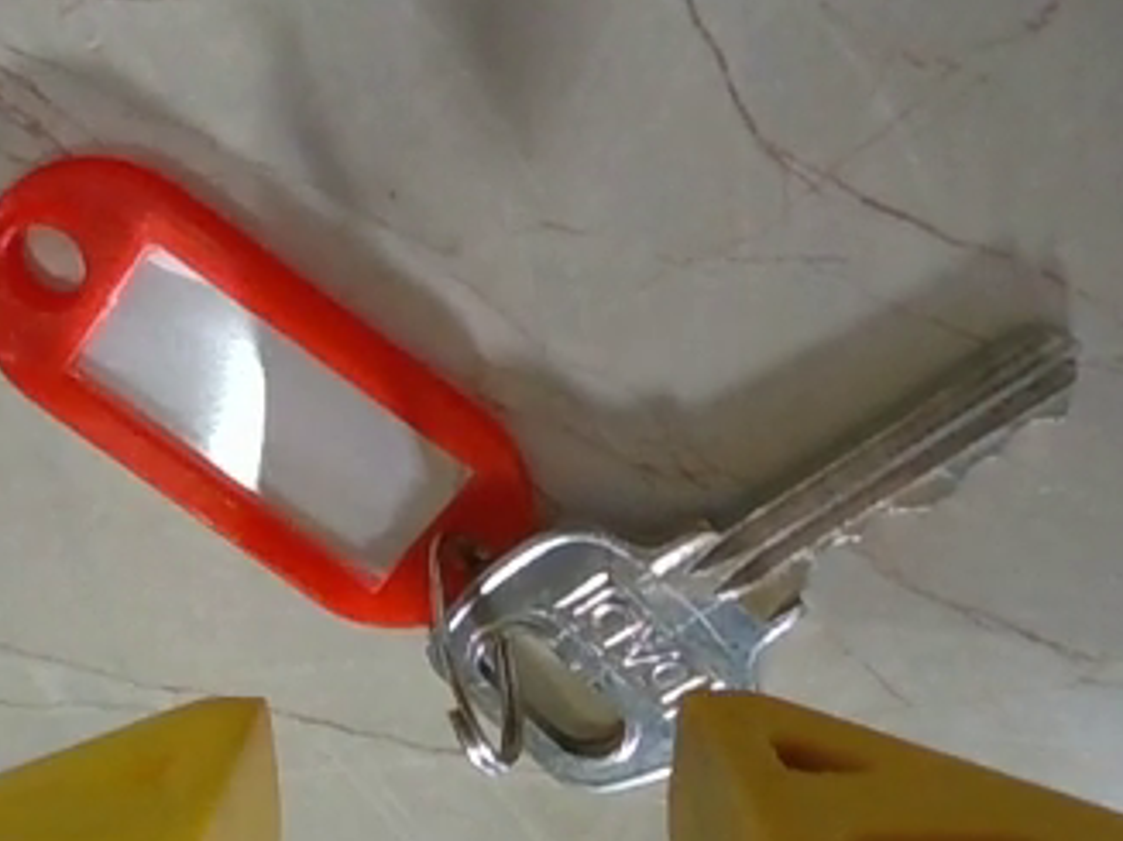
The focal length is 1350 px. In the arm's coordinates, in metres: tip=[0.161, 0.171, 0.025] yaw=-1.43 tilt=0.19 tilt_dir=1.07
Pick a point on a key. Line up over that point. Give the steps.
Key: at (650, 626)
Where the gripper would land: (499, 632)
Error right in the image ≈ 0.012 m
Error up in the image ≈ 0.000 m
Image right, in the arm's axes = (cos(yaw), sin(yaw)) = (cos(-1.43), sin(-1.43)) = (0.140, -0.990)
Image up, in the arm's axes = (-sin(yaw), cos(yaw)) = (0.990, 0.140)
Move = error right · image right + error up · image up = 0.012 · (0.140, -0.990) + 0.000 · (0.990, 0.140) = (0.002, -0.012) m
New position = tip + move = (0.161, 0.171) + (0.002, -0.012) = (0.163, 0.159) m
Length of the move = √(0.002² + (-0.012)²) = 0.012 m
Lined up already (within 0.02 m)? 0.012 < 0.02, so yes
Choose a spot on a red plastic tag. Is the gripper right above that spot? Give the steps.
Red plastic tag: at (139, 317)
Where the gripper would land: (499, 632)
Error right in the image ≈ -0.028 m
Error up in the image ≈ 0.025 m
Image right, in the arm's axes = (cos(yaw), sin(yaw)) = (cos(-1.43), sin(-1.43)) = (0.140, -0.990)
Image up, in the arm's axes = (-sin(yaw), cos(yaw)) = (0.990, 0.140)
Move = error right · image right + error up · image up = -0.028 · (0.140, -0.990) + 0.025 · (0.990, 0.140) = (0.021, 0.031) m
New position = tip + move = (0.161, 0.171) + (0.021, 0.031) = (0.182, 0.202) m
Length of the move = √(0.021² + 0.031²) = 0.037 m
Lined up (within 0.02 m)? 0.037 ≥ 0.02, so no
